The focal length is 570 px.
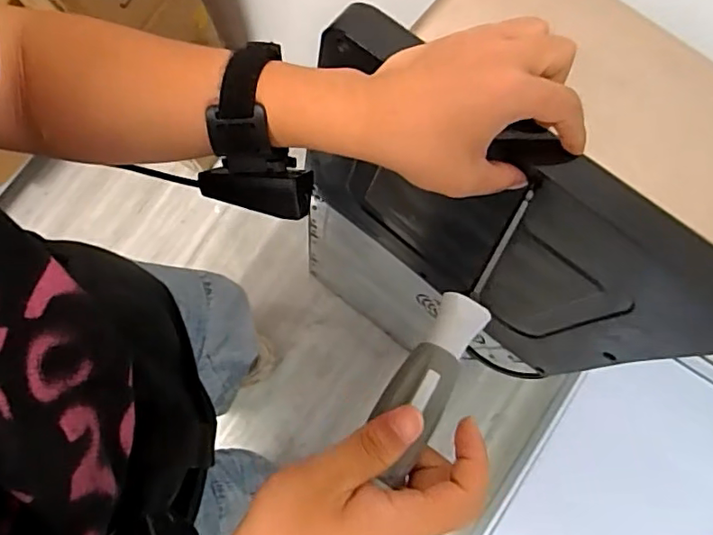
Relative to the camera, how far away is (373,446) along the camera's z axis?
0.894 feet

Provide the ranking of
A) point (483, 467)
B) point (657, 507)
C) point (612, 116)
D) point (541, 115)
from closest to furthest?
point (483, 467), point (541, 115), point (612, 116), point (657, 507)

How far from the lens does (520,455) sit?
1.29 m

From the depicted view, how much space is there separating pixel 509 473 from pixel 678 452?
1.172 ft

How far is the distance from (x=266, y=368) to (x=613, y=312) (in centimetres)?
93.7

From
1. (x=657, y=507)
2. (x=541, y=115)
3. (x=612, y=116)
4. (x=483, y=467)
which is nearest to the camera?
(x=483, y=467)

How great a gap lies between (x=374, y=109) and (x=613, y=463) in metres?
1.31

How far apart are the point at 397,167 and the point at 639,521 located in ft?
4.17

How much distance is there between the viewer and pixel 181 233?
4.415 ft

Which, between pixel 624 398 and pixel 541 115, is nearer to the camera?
pixel 541 115

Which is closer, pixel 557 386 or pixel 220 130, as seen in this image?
pixel 220 130

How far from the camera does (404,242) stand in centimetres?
57.4

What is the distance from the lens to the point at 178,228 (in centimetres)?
134.4

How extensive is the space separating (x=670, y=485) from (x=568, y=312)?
104.0 cm

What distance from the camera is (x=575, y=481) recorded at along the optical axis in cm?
138.0

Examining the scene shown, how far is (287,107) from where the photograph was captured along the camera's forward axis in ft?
1.01

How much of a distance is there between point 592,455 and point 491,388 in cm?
27.3

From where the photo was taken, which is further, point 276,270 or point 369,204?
point 276,270

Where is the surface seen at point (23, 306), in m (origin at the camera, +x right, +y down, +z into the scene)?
(-0.165, 0.019, 0.271)

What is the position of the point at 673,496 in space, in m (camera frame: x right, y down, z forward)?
(0.658, 0.478, 1.276)

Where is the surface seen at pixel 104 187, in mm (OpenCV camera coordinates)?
(-608, -192, 1319)

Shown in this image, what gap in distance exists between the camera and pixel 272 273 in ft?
4.40

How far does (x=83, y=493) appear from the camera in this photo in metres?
0.29
